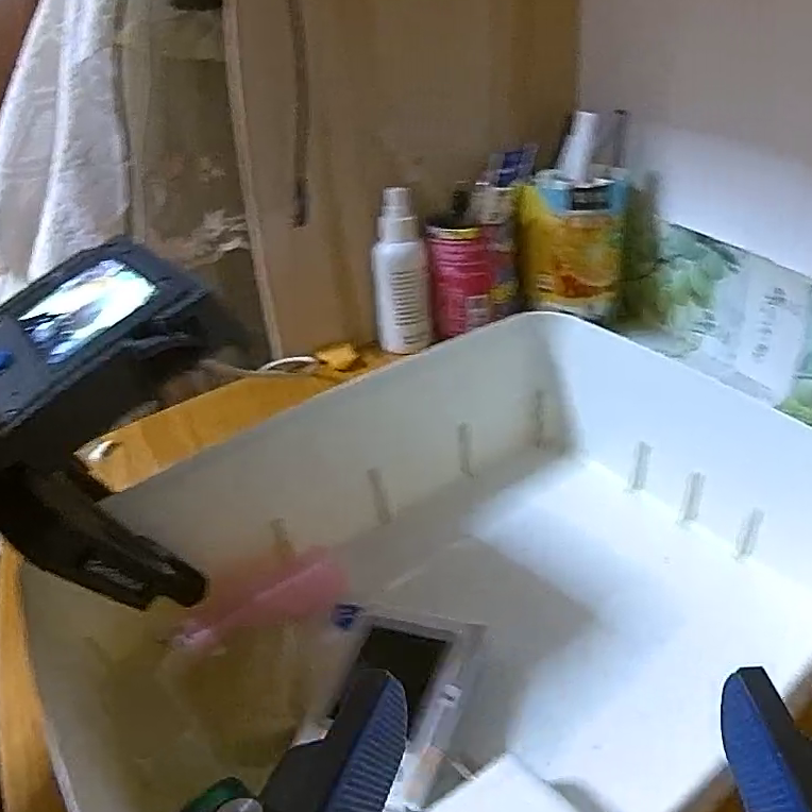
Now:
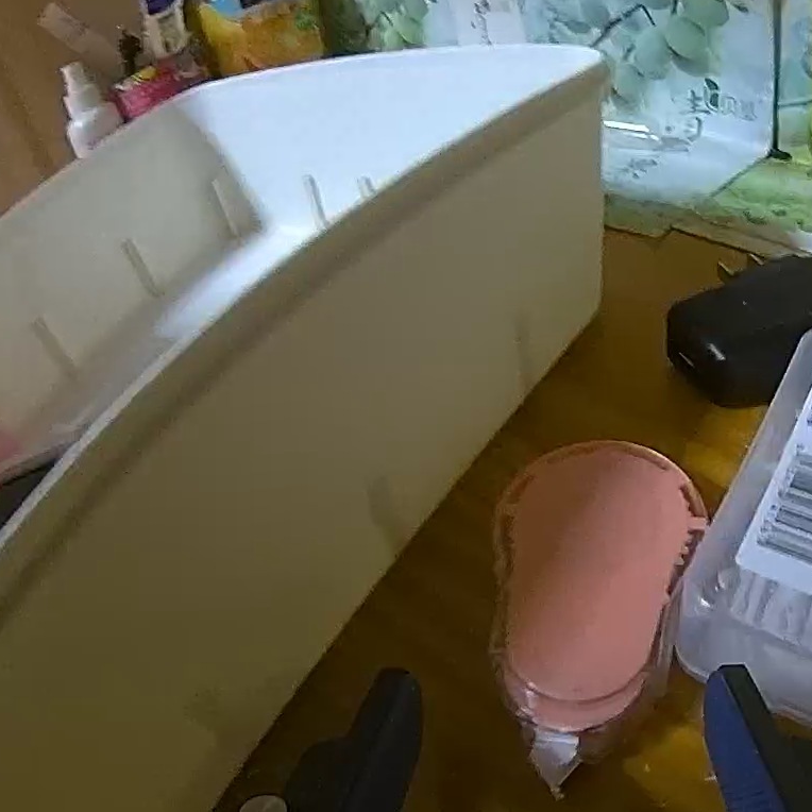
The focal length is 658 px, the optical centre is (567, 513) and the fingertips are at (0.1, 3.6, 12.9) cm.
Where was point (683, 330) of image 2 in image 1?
out of view
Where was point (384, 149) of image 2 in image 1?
[729, 468]
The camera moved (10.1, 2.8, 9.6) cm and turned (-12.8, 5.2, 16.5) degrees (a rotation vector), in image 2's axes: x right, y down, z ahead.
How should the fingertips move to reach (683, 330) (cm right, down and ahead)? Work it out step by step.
Same point in image 1: out of view, so can't triangulate
Depth ≈ 17.9 cm
Right of the camera ≈ 3.3 cm
Down from the camera ≈ -5.2 cm
Offset = (right, down, depth) - fingertips = (3.3, -5.2, 17.9) - (0.1, 3.6, 12.9) = (3.2, -8.8, 5.0) cm
Is that point where the fingertips would close? no
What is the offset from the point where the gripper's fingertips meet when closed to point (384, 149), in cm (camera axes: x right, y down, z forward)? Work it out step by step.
Same point in image 1: (729, 468)
Lens distortion: too large to triangulate
Depth ≈ 22.2 cm
Right of the camera ≈ -7.2 cm
Down from the camera ≈ -14.3 cm
Offset = (right, down, depth) - fingertips = (-7.2, -14.3, 22.2) - (0.1, 3.6, 12.9) = (-7.3, -17.9, 9.3) cm
Is that point where the fingertips would close? no
